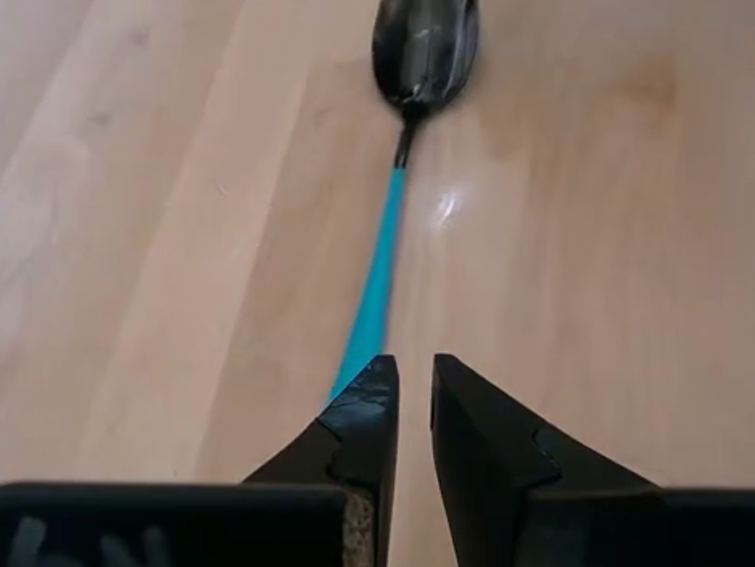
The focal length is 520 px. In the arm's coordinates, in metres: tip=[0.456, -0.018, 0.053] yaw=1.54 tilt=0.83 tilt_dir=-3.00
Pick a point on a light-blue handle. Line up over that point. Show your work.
Light-blue handle: at (366, 340)
Going straight down, the gripper lands at: (429, 437)
Error right in the image ≈ -0.018 m
Error up in the image ≈ 0.031 m
Image right, in the arm's axes = (cos(yaw), sin(yaw)) = (cos(1.54), sin(1.54)) = (0.031, 1.000)
Image up, in the arm's axes = (-sin(yaw), cos(yaw)) = (-1.000, 0.031)
Move = error right × image right + error up × image up = -0.018 × (0.031, 1.000) + 0.031 × (-1.000, 0.031) = (-0.032, -0.017) m
Goal = tip + move = (0.456, -0.018) + (-0.032, -0.017) = (0.424, -0.035) m
Distance to move = √((-0.032)² + (-0.017)²) = 0.036 m
Lined up to begin with (within 0.02 m)? 0.036 ≥ 0.02, so no
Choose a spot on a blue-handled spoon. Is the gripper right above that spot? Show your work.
Blue-handled spoon: at (427, 29)
Going straight down, the gripper lands at: (429, 437)
Error right in the image ≈ 0.011 m
Error up in the image ≈ 0.143 m
Image right, in the arm's axes = (cos(yaw), sin(yaw)) = (cos(1.54), sin(1.54)) = (0.031, 1.000)
Image up, in the arm's axes = (-sin(yaw), cos(yaw)) = (-1.000, 0.031)
Move = error right × image right + error up × image up = 0.011 × (0.031, 1.000) + 0.143 × (-1.000, 0.031) = (-0.143, 0.015) m
Goal = tip + move = (0.456, -0.018) + (-0.143, 0.015) = (0.313, -0.003) m
Distance to move = √((-0.143)² + 0.015²) = 0.144 m
Lined up (within 0.02 m)? 0.144 ≥ 0.02, so no
